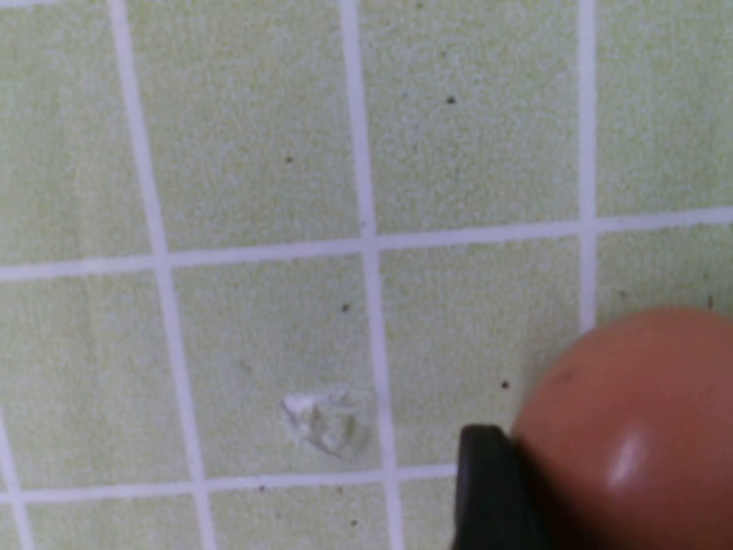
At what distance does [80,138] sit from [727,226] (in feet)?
0.397

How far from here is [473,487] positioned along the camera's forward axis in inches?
3.66

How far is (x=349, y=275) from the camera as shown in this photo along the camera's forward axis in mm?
134

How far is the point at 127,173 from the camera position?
131 mm

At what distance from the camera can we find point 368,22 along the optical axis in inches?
4.80

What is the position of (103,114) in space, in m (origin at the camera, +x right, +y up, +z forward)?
(-0.047, 0.031, 0.128)

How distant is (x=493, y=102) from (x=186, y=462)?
0.096 meters

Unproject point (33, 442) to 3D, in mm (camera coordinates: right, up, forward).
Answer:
(-68, -34, 147)

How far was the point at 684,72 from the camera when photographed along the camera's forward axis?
122mm

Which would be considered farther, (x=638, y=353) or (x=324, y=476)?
(x=324, y=476)

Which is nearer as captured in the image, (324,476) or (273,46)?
(273,46)

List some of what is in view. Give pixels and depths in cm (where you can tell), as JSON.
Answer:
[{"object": "egg", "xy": [638, 416]}, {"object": "small scuff", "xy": [326, 418], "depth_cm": 14.2}]

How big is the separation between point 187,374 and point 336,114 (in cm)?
6.0

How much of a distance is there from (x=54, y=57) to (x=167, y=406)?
0.231 ft

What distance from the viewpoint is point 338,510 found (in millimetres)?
148

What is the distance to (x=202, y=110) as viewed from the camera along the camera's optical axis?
12.7 cm

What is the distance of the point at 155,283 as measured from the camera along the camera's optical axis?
0.447 feet
